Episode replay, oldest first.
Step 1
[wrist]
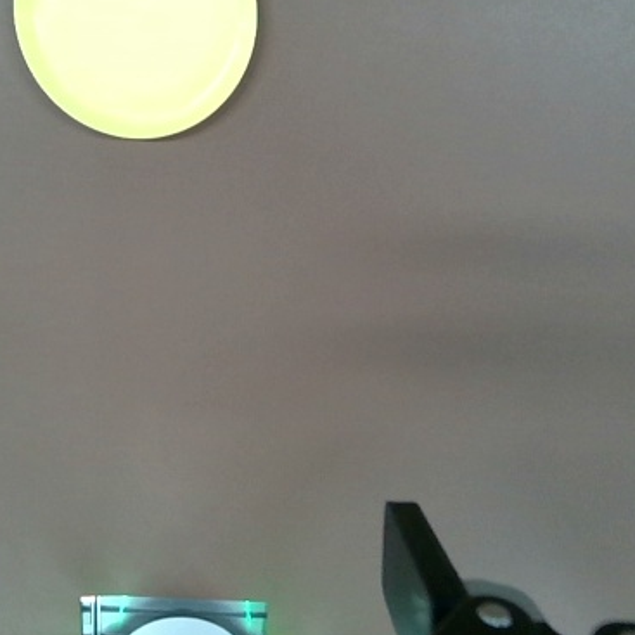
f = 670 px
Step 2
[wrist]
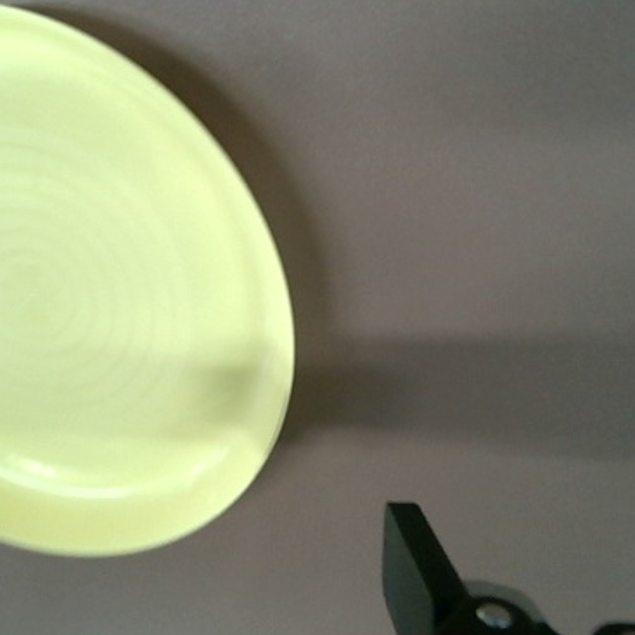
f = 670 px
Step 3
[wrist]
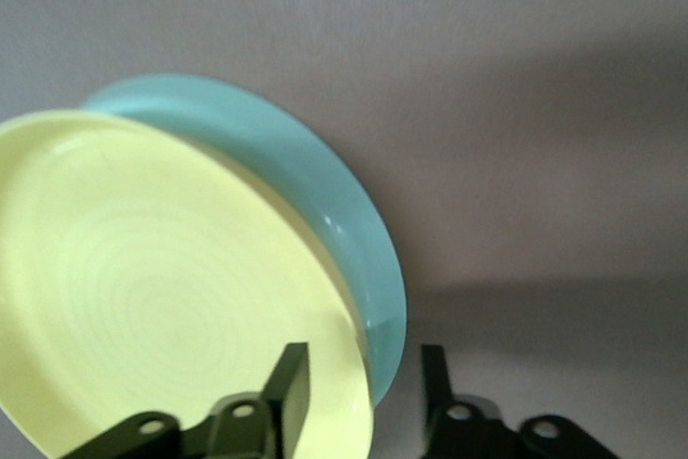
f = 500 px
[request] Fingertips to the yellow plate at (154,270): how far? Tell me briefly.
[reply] The yellow plate at (154,270) is 10.3 cm away.
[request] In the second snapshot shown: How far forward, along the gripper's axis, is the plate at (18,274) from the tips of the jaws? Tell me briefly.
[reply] Something like 5.7 cm.
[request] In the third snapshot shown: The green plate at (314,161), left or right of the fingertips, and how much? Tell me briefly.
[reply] Should be 2.0 cm left.
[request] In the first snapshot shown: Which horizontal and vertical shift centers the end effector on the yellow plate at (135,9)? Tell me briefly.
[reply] Approximately 6.5 cm left and 22.2 cm up.
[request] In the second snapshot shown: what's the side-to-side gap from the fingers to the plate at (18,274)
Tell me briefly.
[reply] Maybe 5.9 cm left.
